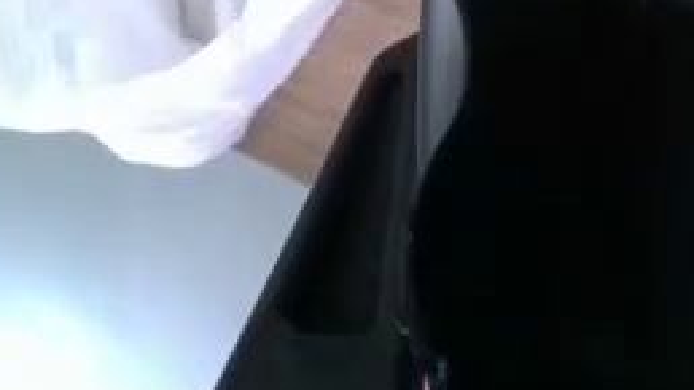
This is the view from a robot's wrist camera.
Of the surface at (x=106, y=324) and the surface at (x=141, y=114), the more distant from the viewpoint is the surface at (x=106, y=324).
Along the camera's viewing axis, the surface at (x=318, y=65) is 14.1 inches out.
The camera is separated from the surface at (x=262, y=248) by 56.8 inches.
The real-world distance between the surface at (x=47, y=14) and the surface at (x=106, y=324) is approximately 55.8 inches.
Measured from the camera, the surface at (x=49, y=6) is 14.3 inches away.
